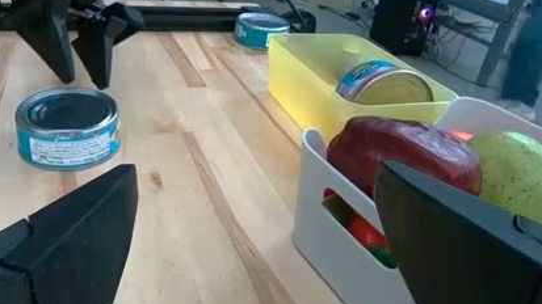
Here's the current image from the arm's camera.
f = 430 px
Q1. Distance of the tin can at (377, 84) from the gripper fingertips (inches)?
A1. About 11.9 in.

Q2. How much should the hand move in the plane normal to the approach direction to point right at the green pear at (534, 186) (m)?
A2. 0.154 m to the right / 0.059 m down.

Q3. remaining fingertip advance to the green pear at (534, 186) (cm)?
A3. About 10.0 cm.

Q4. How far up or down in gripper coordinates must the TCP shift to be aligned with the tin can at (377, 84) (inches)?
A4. 2.1 in down.

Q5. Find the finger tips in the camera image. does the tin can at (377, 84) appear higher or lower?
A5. Higher.

